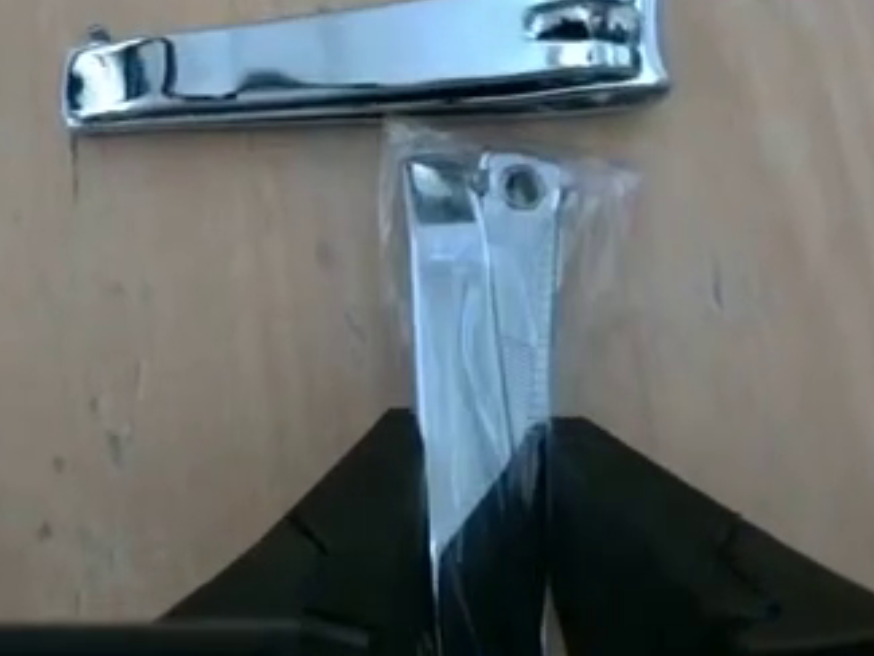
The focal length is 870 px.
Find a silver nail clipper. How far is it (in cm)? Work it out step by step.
Pixel: (539, 47)
Endpoints: (66, 82), (656, 37)
Span in pixels = √((656 - 66)² + (82 - 37)²) = 592 px
Physical span ≈ 7.0 cm
Distance from the camera = focal length × physical span / span in pixels = 870 × 7.0 / 592 = 10.3 cm
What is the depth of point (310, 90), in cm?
10.2
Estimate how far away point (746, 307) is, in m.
0.100
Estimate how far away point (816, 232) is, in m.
0.102
